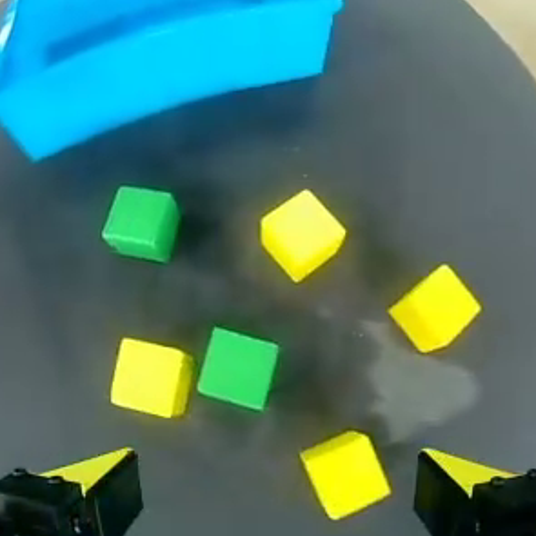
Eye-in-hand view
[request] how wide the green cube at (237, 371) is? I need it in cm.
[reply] approximately 3.0cm
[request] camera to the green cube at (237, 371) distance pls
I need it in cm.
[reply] approximately 16.1cm
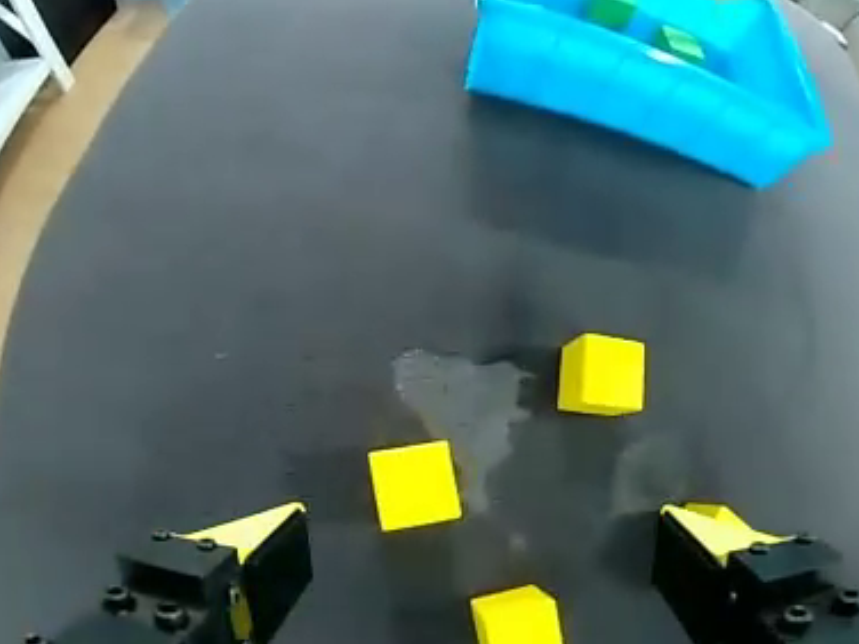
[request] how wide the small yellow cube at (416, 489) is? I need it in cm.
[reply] approximately 2.9cm
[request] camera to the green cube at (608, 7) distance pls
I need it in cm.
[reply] approximately 27.1cm
